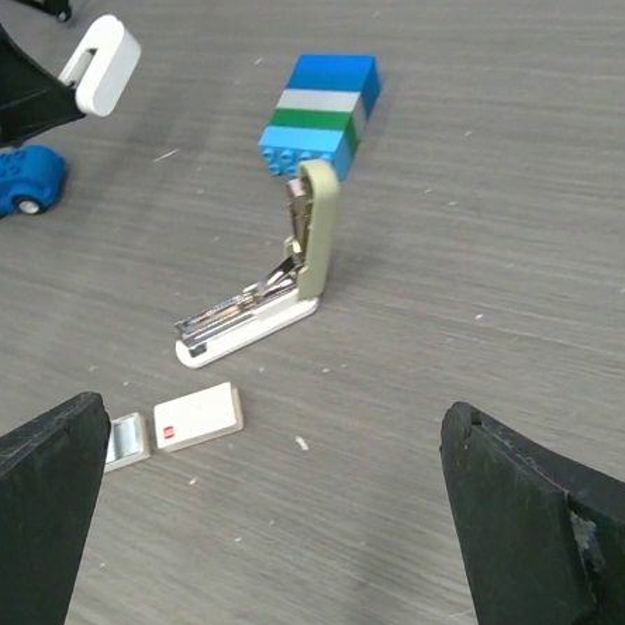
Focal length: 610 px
To be in line with the striped block at pixel (331,93), the fingertips should slide thirty-eight millimetres right.
In the pointing direction, the distance still to close between the jaws and the stapler at pixel (282,300) is one hundred ninety-two millimetres.
To be level with the striped block at pixel (331,93), the gripper must still advance three hundred fifty-four millimetres.
